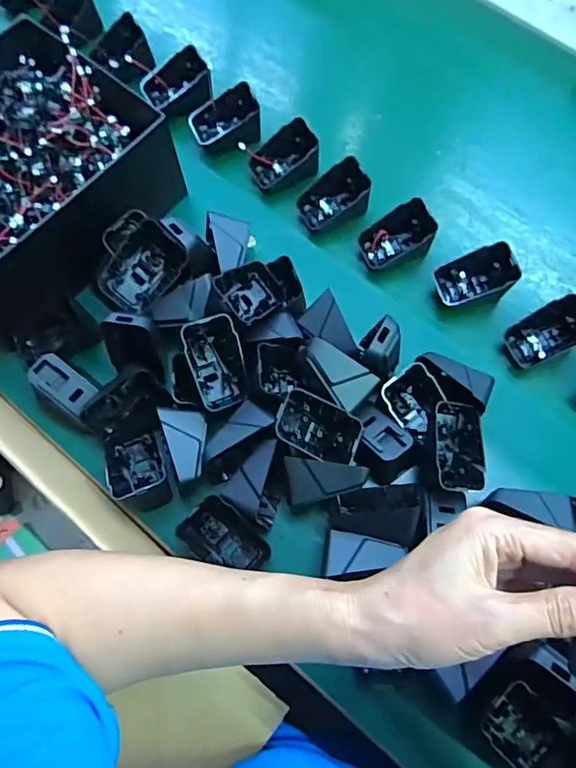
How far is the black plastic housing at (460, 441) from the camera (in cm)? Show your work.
Endpoints: (457, 402), (461, 492)
Physical size ≈ 7.1 cm
Size in pixels = √((461 − 457)² + (492 − 402)²) = 90 px
Focal length ≈ 510 px
Depth = focal length × physical size / size in pixels = 510 × 7.1 / 90 = 40.2 cm
